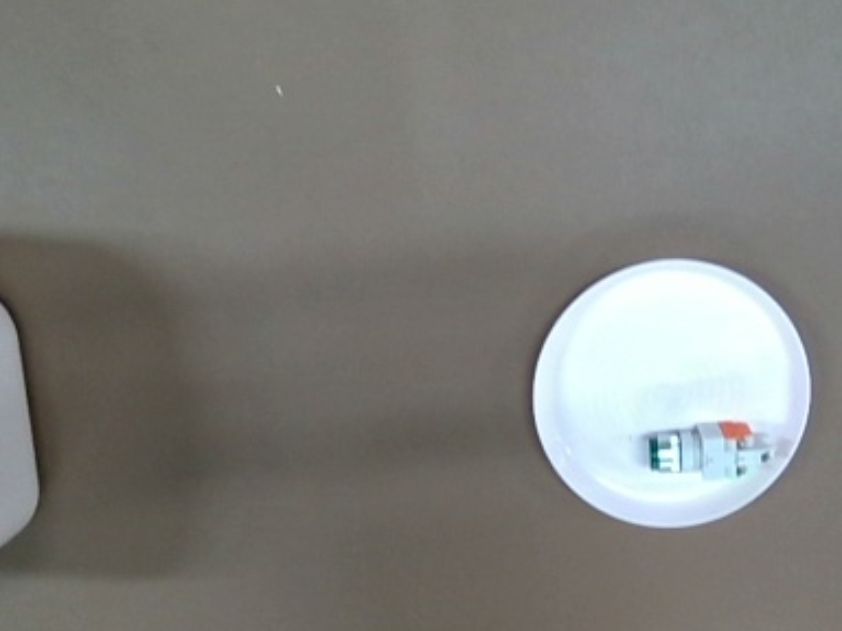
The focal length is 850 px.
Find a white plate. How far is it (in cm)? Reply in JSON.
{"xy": [672, 342], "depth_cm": 57.3}
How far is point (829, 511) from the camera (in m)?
0.609
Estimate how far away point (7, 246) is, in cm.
57.5
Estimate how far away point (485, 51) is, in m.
0.527
